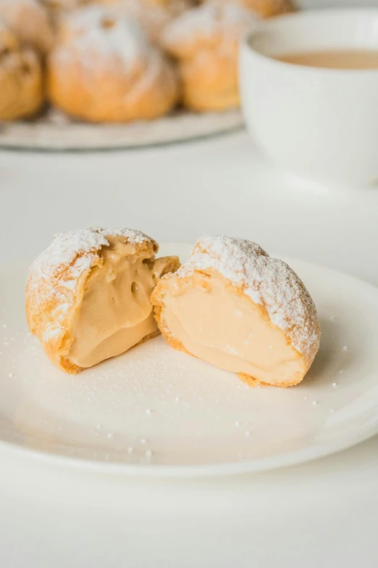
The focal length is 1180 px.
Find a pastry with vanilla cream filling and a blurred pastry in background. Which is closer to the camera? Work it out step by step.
Pastry with vanilla cream filling: pixel (240, 312), depth ≈ 39.4 cm
Blurred pastry in background: pixel (108, 70), depth ≈ 63.4 cm
Compare the depths: 39.4 < 63.4
Closer: pastry with vanilla cream filling
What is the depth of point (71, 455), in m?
0.345
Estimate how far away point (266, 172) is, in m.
0.630
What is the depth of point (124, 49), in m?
0.638
